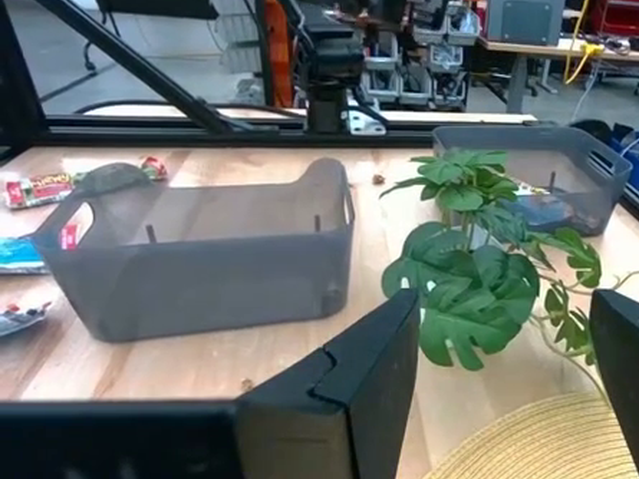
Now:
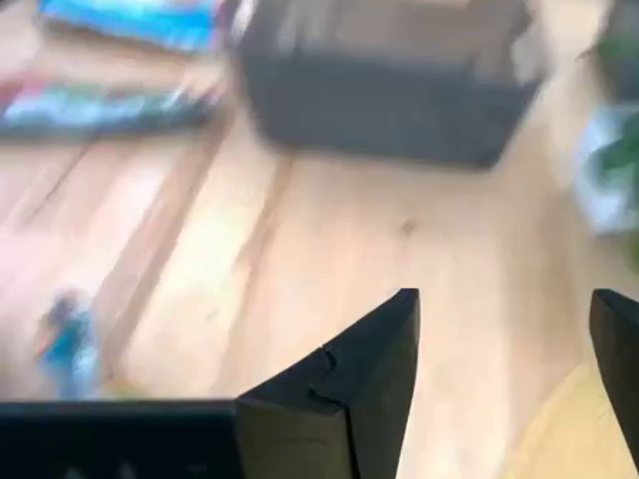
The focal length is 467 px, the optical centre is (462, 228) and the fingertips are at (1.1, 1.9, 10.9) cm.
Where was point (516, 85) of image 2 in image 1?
[344, 232]
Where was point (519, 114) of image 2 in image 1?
[346, 255]
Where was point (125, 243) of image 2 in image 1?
out of view
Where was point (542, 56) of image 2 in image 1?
[352, 205]
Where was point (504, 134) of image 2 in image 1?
[332, 277]
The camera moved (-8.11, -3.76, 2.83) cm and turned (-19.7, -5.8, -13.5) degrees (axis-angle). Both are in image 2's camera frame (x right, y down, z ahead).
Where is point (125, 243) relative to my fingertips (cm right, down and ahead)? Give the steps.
In image 1: out of view, so can't triangulate
Estimated depth: about 24.7 cm
Right of the camera: about -18.0 cm
Down from the camera: about 0.8 cm
Offset = (right, down, depth) - fingertips = (-18.0, 0.8, 24.7) - (1.1, 1.9, 10.9) = (-19.1, -1.1, 13.8) cm
Between the fingers? no
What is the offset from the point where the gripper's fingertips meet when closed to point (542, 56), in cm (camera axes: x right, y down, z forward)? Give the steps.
In image 1: (352, 205)
Lens distortion: small
Without the rotation = (352, 205) rotated by (19.7, 5.8, 13.5) degrees = (422, 16)
Disparity in x = 422 - 542 = -120 px
Pixels from centre = 422 - 462 = -40 px
Depth = (focal length * move right - pixels from centre * move ahead) / disparity = (467 * (-8.11) - (-40) * 2.83) / (-120) = (-3787.37 - (-113.2)) / (-120) = -3674.17 / (-120) = 30.6 cm
Right of the camera = (x - centre x) * depth / focal length = (542 - 462) * 30.6 / 467 = 5.2 cm
Down from the camera = (y - centre y) * depth / focal length = (56 - 228) * 30.6 / 467 = -11.3 cm
Offset = (right, down, depth) - fingertips = (5.2, -11.3, 30.6) - (1.1, 1.9, 10.9) = (4.1, -13.2, 19.7) cm
Between the fingers? no
